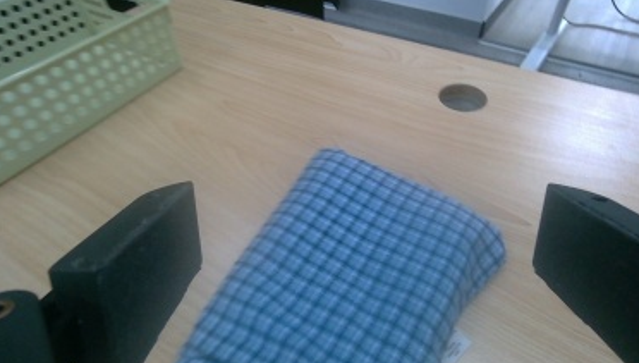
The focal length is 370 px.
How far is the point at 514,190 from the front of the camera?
0.993ft

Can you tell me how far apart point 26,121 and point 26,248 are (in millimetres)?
122

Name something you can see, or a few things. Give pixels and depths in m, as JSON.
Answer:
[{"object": "small white tag", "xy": [454, 350], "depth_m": 0.226}, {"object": "cloth", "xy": [356, 272], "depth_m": 0.230}]

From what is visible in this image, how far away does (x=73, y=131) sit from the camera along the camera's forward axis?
0.39 metres

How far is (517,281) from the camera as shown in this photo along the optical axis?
250mm

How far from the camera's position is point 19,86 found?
333mm

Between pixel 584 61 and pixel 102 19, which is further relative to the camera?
pixel 584 61

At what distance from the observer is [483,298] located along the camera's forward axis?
9.66 inches

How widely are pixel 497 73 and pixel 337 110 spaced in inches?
7.55

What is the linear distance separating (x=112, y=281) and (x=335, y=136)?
31.5cm

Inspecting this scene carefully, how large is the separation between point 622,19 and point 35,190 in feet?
6.92

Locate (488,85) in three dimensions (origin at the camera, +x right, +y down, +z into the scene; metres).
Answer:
(0.187, -0.106, 0.403)

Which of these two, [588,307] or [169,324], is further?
[169,324]

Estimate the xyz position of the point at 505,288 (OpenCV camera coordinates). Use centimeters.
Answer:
(12.6, 7.2, 24.8)

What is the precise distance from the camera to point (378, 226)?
24.9 centimetres

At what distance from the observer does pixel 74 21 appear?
52.8 cm

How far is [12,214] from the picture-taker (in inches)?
13.19

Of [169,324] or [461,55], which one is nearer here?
[169,324]
